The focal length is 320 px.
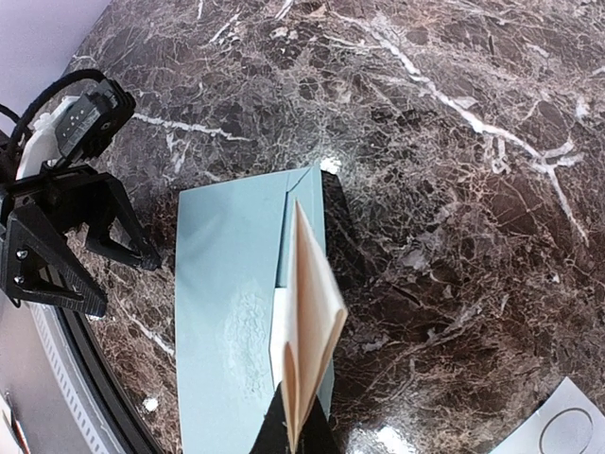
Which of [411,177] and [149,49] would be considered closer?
[411,177]

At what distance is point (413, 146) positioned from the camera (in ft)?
0.558

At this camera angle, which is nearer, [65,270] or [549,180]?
[549,180]

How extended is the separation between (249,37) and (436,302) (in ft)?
0.812

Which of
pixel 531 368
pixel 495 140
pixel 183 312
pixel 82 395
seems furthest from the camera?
pixel 82 395

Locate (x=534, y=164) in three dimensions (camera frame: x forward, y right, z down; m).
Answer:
(0.138, 0.129, -0.034)

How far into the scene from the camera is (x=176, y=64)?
0.283m

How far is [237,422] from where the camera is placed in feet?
0.610

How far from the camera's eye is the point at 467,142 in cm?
15.7

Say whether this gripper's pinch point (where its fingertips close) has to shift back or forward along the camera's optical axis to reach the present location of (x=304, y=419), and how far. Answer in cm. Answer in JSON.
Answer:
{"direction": "back", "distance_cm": 2.4}

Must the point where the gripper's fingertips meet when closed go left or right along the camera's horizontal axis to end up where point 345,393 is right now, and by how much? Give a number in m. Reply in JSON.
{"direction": "right", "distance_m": 0.028}

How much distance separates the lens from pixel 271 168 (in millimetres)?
209

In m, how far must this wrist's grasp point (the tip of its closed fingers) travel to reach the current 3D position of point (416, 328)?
0.087

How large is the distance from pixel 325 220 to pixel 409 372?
0.317ft

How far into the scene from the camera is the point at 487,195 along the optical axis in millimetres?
148

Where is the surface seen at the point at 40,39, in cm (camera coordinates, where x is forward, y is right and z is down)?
(41.4, -48.6, -36.1)

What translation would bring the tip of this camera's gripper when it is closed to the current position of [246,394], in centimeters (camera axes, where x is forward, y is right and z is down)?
(9.4, -3.1, 5.5)

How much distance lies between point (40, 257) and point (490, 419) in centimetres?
27.7

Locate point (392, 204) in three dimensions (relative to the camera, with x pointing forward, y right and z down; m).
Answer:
(0.171, 0.054, -0.012)

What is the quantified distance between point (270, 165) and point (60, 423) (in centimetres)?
41.6

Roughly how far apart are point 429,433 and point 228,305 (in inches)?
5.70

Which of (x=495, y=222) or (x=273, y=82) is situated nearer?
(x=495, y=222)

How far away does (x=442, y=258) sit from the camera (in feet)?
0.506

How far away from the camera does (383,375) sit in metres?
0.157

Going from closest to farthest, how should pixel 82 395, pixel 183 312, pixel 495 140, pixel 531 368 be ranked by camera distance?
pixel 531 368 < pixel 495 140 < pixel 183 312 < pixel 82 395

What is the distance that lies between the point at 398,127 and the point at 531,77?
3.66 inches

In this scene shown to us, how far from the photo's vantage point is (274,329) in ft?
0.609
